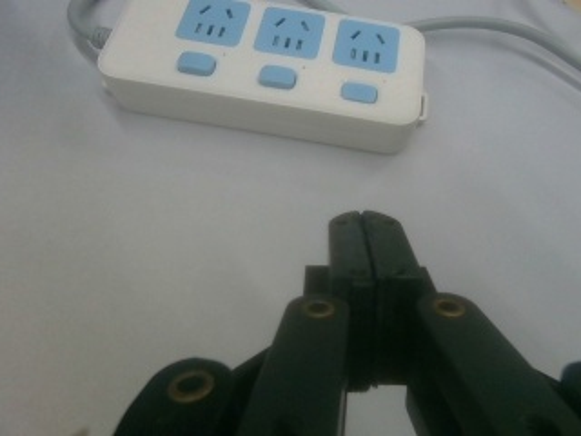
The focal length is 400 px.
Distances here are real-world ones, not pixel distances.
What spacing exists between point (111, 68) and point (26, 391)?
0.153 m

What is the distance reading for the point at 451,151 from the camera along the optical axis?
0.221 meters

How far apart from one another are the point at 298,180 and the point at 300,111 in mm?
37

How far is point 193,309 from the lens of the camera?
0.189m

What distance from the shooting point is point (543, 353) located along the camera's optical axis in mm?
178

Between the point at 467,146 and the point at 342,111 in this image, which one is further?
the point at 467,146

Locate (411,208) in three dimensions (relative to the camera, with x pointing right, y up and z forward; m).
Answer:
(0.065, 0.005, 0.208)

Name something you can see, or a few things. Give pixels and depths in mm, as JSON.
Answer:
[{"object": "strip", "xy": [264, 68], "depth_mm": 204}]

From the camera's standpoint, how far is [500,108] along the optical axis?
0.233 m

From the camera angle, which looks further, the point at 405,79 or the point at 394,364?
the point at 405,79

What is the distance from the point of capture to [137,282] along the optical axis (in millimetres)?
194

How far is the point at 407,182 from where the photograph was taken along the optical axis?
21.4 centimetres

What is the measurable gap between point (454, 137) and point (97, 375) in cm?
22.0

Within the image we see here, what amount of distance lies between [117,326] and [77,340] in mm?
17

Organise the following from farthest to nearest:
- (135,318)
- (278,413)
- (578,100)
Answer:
(578,100) → (135,318) → (278,413)

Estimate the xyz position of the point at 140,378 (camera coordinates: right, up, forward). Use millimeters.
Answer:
(-65, -70, 178)

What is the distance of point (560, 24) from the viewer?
0.261 metres

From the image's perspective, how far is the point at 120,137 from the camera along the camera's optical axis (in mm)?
225
